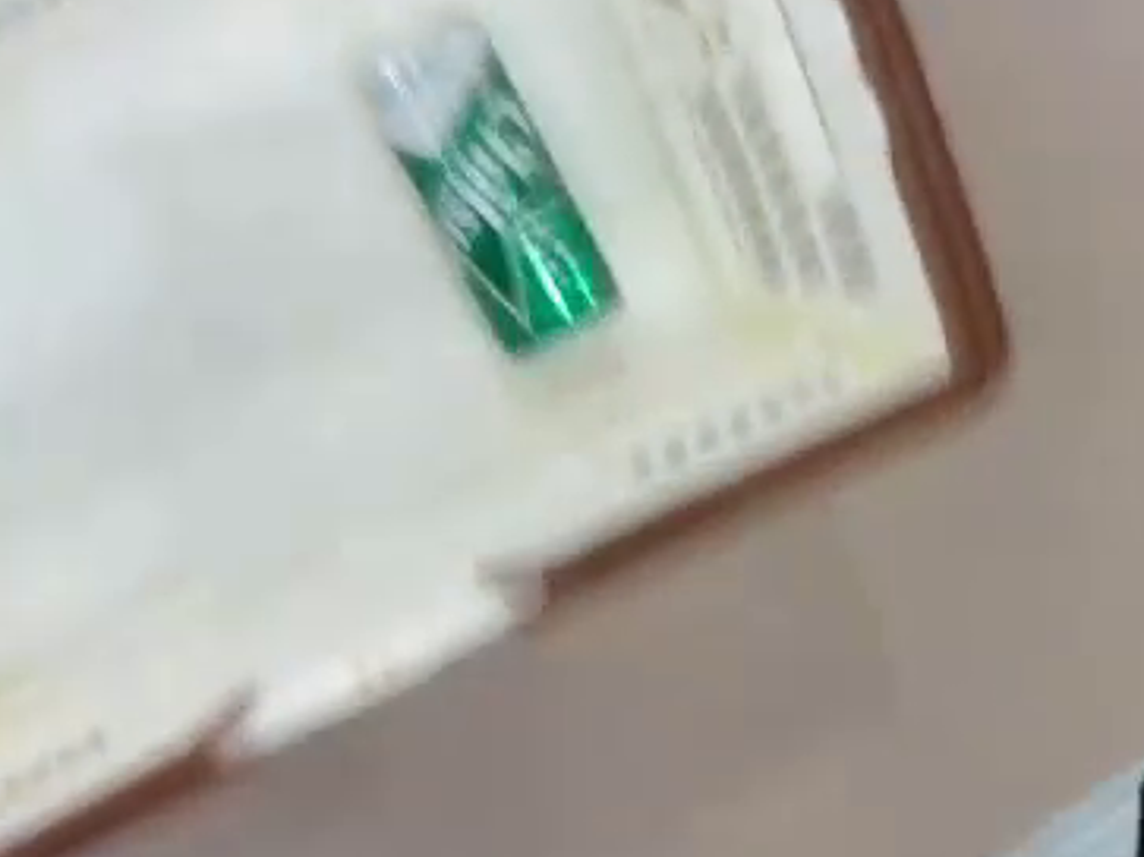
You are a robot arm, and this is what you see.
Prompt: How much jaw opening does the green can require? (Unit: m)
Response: 0.049

